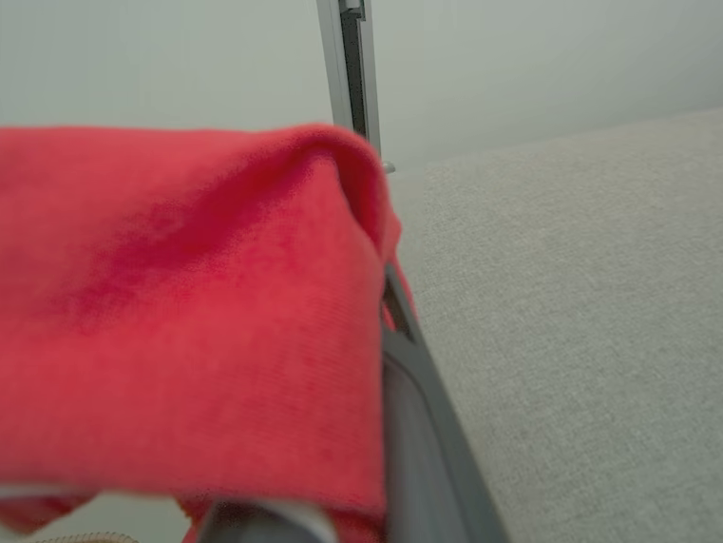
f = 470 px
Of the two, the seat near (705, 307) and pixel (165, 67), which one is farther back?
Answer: pixel (165, 67)
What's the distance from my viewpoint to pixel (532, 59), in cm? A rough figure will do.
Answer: 74cm
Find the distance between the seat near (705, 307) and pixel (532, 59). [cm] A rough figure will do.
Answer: 60cm
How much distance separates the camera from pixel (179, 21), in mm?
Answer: 581mm
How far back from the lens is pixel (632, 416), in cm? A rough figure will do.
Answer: 23cm
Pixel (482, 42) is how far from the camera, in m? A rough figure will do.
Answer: 0.70m
